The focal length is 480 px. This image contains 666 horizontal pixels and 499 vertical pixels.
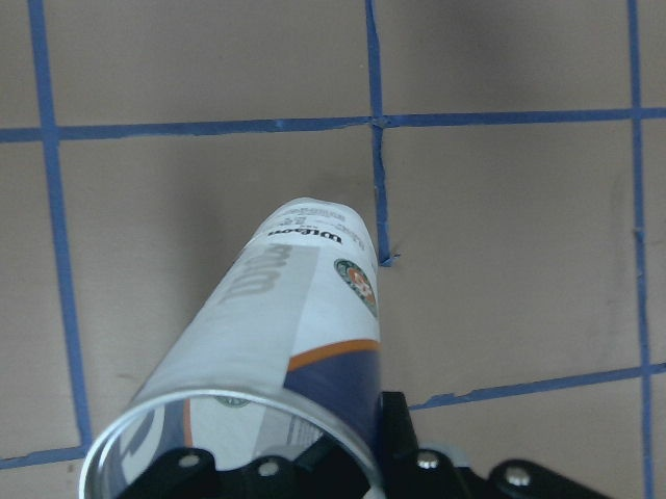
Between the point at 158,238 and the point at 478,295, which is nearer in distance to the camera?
the point at 158,238

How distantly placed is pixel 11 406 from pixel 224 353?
0.32 metres

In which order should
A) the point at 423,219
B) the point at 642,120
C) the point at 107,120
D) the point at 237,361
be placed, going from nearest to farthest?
the point at 237,361
the point at 107,120
the point at 423,219
the point at 642,120

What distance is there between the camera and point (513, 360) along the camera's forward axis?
0.42 metres

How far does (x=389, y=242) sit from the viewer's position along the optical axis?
398mm

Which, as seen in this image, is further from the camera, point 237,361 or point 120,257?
point 120,257

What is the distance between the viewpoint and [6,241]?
0.35 m

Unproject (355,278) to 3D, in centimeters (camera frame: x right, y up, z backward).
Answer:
(0.7, -1.2, -19.0)

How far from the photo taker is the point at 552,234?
423 mm

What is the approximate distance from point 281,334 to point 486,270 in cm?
30.7

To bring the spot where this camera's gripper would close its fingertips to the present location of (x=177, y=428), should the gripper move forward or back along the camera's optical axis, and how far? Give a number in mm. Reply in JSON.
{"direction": "forward", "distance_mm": 21}

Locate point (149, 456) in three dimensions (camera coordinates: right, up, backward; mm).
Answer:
(-61, -68, -157)

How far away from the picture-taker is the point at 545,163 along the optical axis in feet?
1.37

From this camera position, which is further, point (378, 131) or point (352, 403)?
point (378, 131)

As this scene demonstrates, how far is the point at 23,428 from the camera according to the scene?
357 mm

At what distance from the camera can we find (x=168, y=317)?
37.0cm

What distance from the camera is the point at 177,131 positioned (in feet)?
1.19

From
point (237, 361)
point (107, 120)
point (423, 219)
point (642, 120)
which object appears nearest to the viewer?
point (237, 361)

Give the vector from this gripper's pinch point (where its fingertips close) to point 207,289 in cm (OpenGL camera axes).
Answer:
(-11.3, 2.7, -21.3)

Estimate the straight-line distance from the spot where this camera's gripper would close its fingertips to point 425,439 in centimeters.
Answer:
28.2

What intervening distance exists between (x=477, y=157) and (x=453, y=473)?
0.34m

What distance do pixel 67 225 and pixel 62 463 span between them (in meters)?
0.18

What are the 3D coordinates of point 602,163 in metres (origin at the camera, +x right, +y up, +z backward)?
(0.235, 0.076, -0.428)

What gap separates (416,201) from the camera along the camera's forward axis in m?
0.40

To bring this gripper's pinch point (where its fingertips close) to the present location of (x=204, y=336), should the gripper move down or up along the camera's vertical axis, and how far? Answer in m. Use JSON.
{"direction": "up", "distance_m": 0.032}

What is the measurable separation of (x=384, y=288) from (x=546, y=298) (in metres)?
0.15

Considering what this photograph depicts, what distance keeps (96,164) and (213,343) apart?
0.27 m
